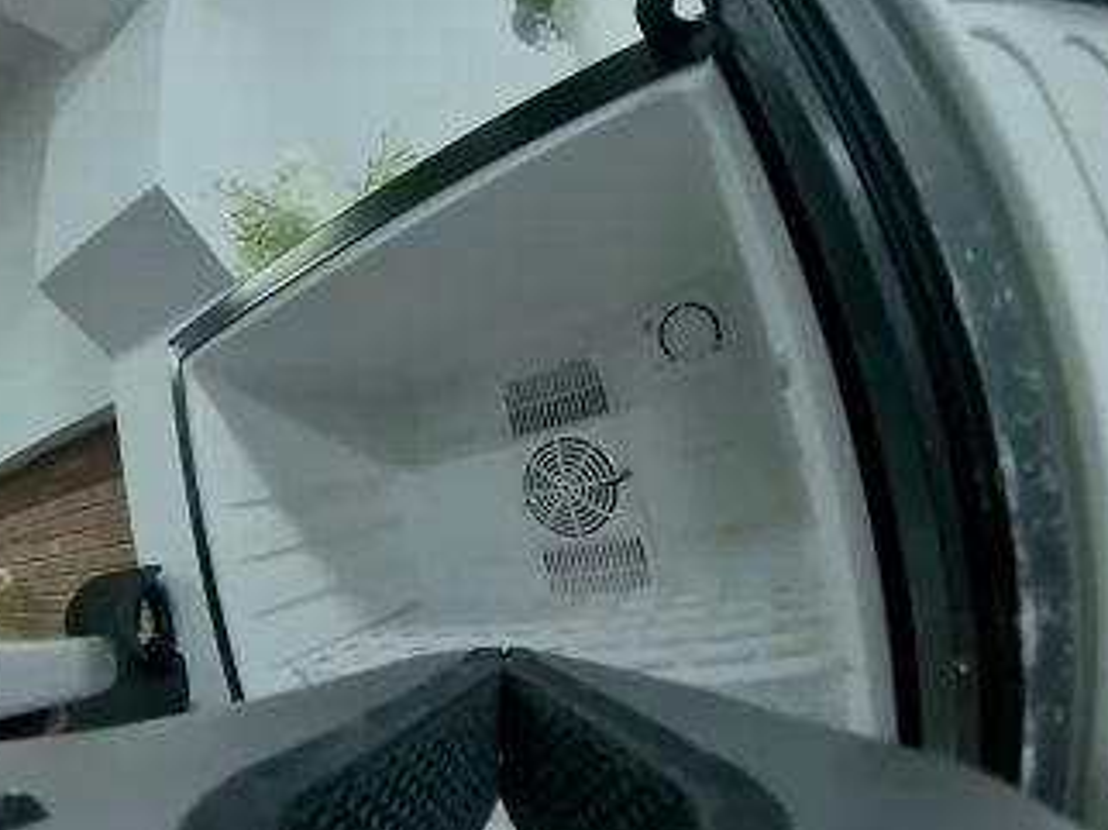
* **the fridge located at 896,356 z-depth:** 10.5 cm
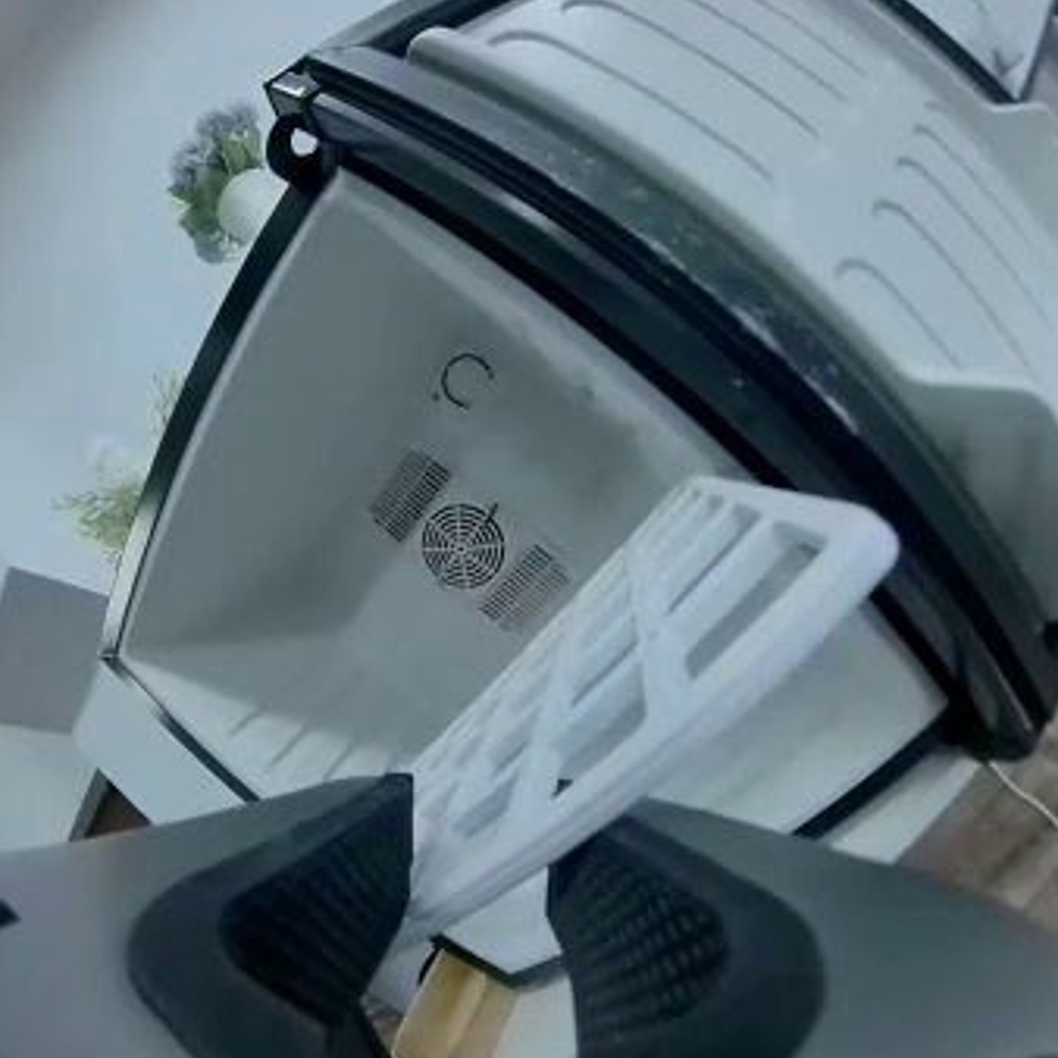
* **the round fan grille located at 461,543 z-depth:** 43.2 cm
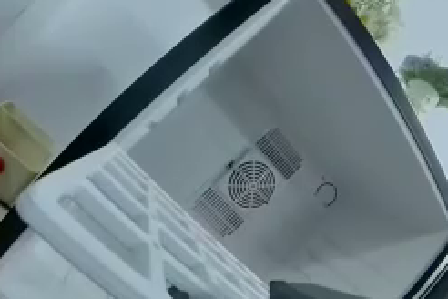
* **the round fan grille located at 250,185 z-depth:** 43.9 cm
